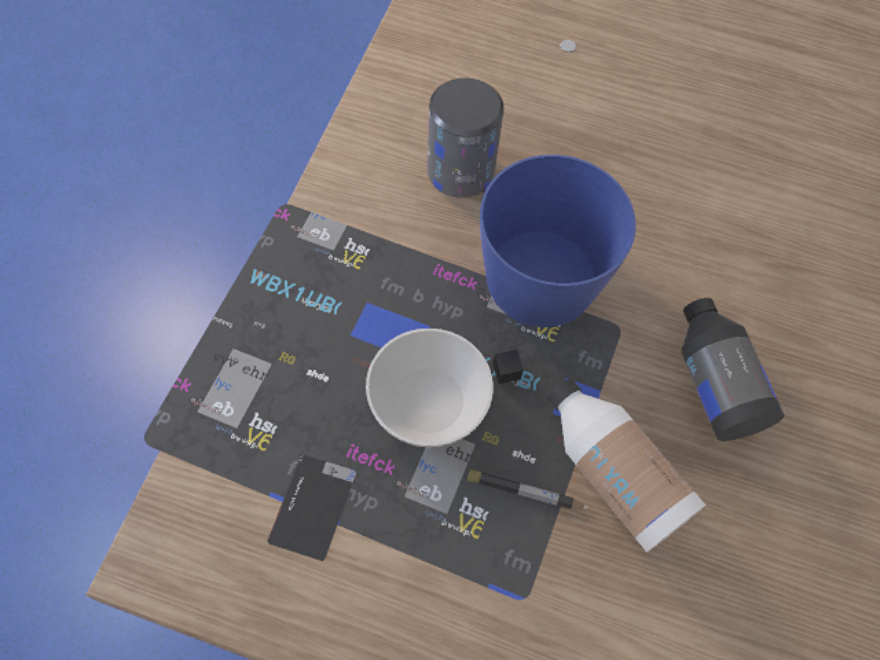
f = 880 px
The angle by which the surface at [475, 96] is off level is 0 deg.
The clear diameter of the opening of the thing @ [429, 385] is 111 millimetres.
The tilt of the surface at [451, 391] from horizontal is 0 deg.
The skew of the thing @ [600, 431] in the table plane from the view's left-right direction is 54 deg.
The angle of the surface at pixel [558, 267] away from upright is 90 deg.
